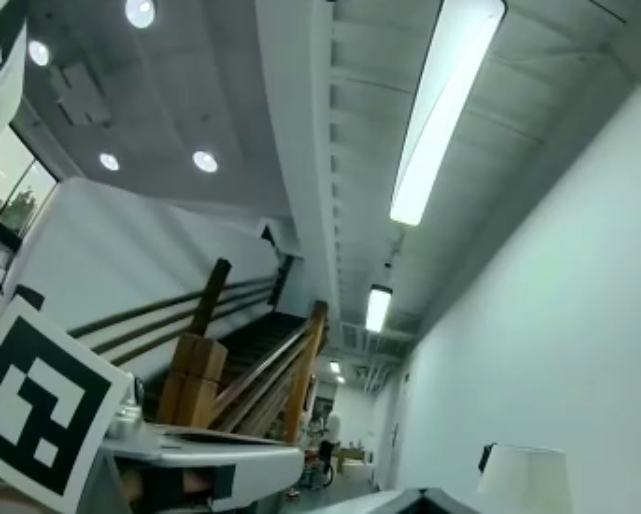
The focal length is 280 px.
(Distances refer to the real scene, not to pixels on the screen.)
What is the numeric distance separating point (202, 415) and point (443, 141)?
57.11 inches

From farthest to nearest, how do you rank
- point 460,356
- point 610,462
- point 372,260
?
point 372,260, point 460,356, point 610,462

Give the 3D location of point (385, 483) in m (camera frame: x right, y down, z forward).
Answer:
(0.657, 2.856, 2.805)

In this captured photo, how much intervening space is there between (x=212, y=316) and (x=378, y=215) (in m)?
2.619

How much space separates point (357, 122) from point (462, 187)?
741 millimetres

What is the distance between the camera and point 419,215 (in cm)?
152.9

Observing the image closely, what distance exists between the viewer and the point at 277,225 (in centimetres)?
556.0

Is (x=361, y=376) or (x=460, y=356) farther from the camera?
(x=361, y=376)

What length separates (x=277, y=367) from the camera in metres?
2.161

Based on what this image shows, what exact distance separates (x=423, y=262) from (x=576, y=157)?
5.608ft

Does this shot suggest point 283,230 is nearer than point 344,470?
No

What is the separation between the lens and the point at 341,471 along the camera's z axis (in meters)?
3.577

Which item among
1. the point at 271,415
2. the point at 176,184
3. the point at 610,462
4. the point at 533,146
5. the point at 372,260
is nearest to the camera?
the point at 610,462

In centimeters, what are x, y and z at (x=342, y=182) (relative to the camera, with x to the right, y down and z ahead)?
(14.1, -52.0, 205.8)

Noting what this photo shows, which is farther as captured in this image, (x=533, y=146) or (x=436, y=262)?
(x=436, y=262)

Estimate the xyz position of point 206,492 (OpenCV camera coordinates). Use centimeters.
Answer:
(-6.6, 10.7, 11.2)

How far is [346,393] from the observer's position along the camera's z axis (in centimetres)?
427.6

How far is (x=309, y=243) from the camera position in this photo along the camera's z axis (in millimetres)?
2421

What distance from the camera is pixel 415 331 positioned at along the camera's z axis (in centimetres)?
353.7

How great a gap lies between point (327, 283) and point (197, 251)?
5.546ft

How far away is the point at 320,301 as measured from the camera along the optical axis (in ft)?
11.121

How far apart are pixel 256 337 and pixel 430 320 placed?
8.952 ft

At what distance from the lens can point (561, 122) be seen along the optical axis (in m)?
1.015
